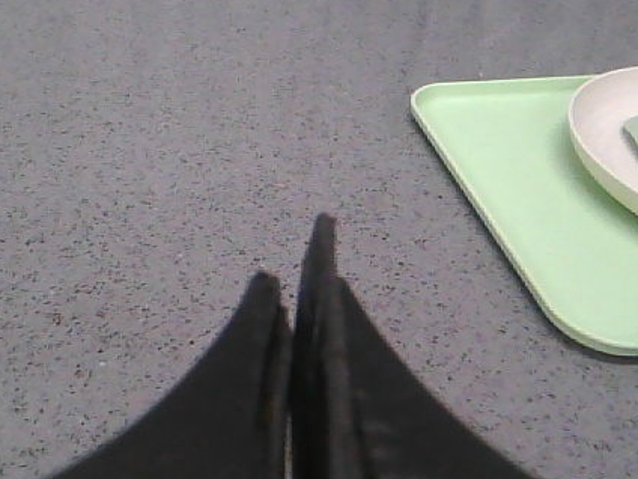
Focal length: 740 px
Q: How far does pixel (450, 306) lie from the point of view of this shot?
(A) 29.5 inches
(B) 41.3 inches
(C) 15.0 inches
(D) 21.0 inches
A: C
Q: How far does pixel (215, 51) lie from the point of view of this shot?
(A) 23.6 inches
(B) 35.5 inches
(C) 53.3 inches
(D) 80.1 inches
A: A
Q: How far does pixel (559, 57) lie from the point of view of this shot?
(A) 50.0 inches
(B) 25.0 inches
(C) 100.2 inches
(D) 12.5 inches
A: B
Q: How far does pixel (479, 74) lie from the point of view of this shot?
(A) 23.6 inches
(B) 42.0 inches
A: A
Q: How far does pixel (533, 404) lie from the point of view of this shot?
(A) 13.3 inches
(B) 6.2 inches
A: A
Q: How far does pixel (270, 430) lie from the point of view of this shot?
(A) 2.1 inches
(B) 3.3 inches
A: B
